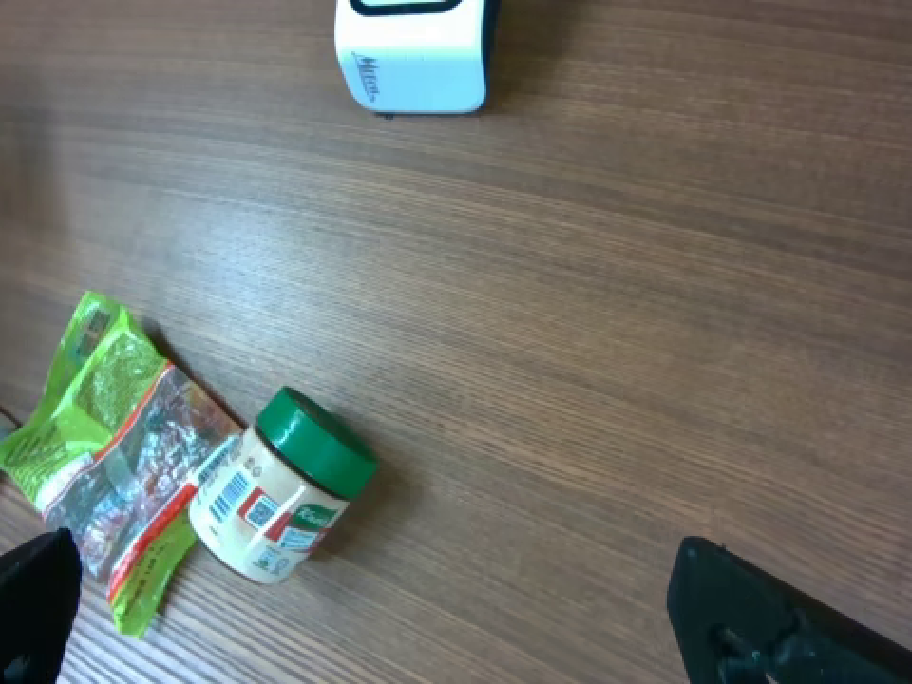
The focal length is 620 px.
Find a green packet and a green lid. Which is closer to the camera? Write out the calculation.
Green packet: at (111, 447), depth ≈ 38.5 cm
Green lid: at (301, 428), depth ≈ 29.8 cm
Comparison: 29.8 < 38.5
Answer: green lid
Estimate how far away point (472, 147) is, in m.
0.385
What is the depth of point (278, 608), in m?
0.346
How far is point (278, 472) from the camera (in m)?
0.296
